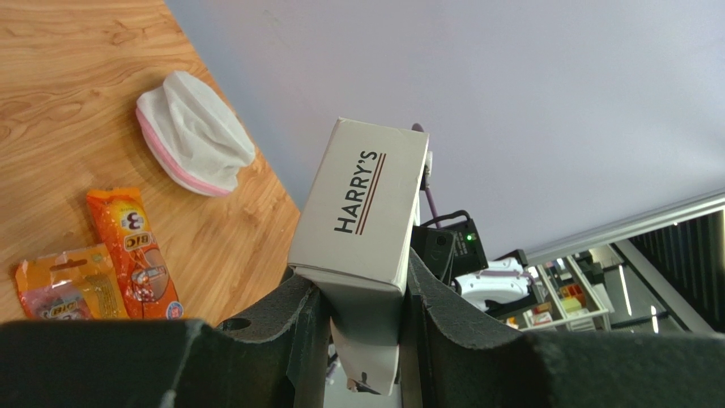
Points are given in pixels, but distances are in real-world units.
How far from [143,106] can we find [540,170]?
72.7 cm

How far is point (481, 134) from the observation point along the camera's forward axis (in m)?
0.75

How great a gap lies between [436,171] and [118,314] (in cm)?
62.4

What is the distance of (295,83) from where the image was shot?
0.72 metres

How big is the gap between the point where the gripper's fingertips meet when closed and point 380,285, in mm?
58

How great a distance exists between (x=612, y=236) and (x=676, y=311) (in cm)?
391.3

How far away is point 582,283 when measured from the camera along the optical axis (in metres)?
4.26

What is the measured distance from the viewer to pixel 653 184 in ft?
2.56

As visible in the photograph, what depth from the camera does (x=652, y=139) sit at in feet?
2.39

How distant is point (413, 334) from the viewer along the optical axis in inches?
3.38

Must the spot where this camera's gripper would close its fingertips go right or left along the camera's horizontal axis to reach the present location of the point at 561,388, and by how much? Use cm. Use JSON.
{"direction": "right", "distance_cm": 1.7}

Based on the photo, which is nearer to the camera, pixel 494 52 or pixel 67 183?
pixel 67 183

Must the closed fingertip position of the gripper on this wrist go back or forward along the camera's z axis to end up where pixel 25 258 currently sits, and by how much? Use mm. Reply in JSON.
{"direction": "forward", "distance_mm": 154}

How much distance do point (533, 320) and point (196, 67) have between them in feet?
14.76

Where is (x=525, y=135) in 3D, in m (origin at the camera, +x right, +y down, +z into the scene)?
(0.321, -0.147, 0.745)

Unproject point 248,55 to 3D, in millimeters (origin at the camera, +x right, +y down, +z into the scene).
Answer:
(-227, -290, 697)

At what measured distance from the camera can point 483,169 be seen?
2.589ft

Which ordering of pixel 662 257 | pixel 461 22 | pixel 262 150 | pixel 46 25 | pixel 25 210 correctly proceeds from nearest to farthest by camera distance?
pixel 25 210 → pixel 46 25 → pixel 461 22 → pixel 262 150 → pixel 662 257

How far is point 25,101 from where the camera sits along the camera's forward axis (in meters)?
0.35

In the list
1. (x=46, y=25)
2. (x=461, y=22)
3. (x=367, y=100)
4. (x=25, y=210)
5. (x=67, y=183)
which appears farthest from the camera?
(x=367, y=100)

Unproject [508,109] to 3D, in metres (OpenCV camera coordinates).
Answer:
(0.278, -0.194, 0.720)

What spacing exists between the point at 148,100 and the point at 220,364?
0.51 m

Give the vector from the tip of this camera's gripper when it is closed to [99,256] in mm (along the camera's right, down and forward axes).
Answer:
(-252, 27, 193)

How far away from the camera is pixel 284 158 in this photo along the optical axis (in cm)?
79.6

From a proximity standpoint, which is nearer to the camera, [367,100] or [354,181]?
[354,181]

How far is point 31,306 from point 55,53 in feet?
0.90

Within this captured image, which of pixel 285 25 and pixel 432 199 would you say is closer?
pixel 285 25
